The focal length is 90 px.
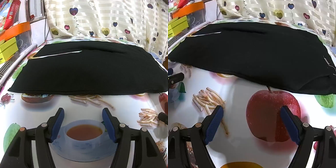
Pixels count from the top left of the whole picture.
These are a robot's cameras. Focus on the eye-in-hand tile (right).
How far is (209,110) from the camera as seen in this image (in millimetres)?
119

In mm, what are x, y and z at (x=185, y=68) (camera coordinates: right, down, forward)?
(-169, -41, 178)

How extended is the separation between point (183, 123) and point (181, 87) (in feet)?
0.259

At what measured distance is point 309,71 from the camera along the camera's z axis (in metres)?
0.151

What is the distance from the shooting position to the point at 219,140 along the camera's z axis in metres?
0.094

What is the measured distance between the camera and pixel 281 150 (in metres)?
0.084

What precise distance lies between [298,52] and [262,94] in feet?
0.502

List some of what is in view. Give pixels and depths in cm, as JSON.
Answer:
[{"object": "pants", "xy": [251, 56], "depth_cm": 18.0}]

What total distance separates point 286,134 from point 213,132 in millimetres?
89

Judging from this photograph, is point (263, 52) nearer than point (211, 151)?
No

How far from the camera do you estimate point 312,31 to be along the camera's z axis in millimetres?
379

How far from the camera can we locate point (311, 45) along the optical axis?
22.2 centimetres

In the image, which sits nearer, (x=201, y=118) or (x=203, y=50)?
(x=201, y=118)

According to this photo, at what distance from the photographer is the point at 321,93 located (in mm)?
128

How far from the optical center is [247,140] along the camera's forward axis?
3.75 inches

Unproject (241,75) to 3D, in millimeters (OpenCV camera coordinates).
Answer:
(-18, -14, 149)

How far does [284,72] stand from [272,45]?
0.095 m

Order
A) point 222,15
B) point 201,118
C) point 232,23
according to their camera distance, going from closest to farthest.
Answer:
1. point 201,118
2. point 232,23
3. point 222,15
